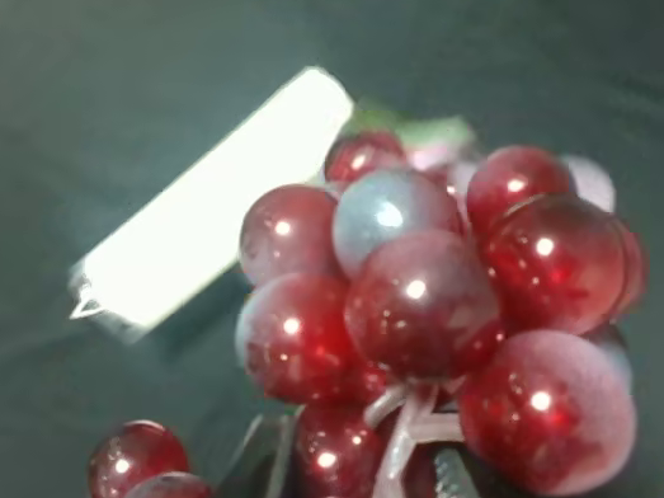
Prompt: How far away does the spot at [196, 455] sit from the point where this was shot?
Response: about 403 millimetres

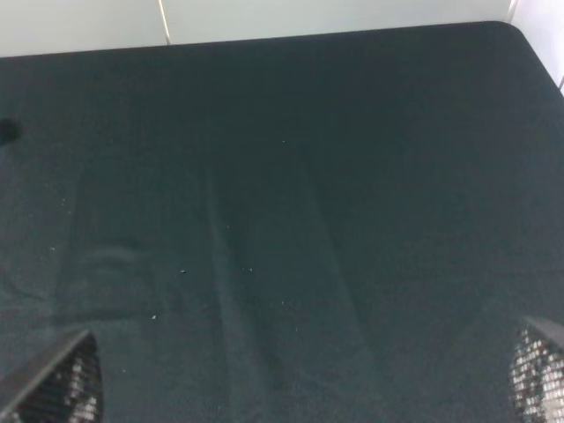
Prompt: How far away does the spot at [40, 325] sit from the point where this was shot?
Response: about 407 millimetres

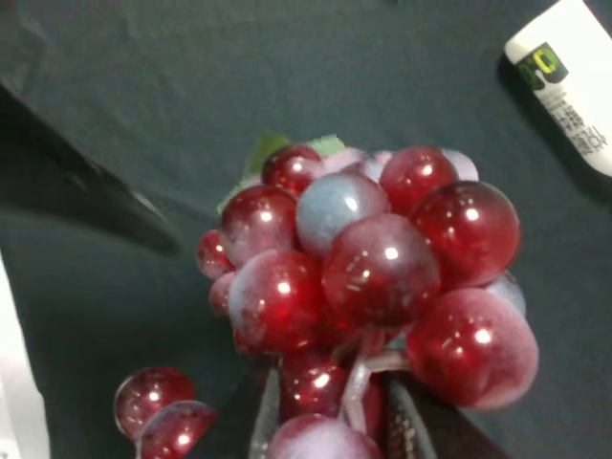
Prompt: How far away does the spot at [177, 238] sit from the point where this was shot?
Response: about 403 millimetres

